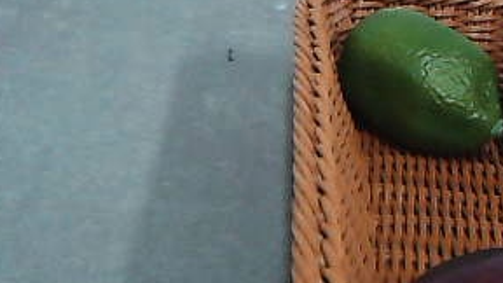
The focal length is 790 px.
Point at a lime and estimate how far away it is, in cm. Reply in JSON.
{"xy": [420, 86], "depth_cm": 34.4}
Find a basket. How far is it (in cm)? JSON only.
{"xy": [381, 210], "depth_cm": 33.2}
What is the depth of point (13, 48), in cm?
44.9
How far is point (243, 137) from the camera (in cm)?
39.2
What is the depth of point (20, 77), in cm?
42.0
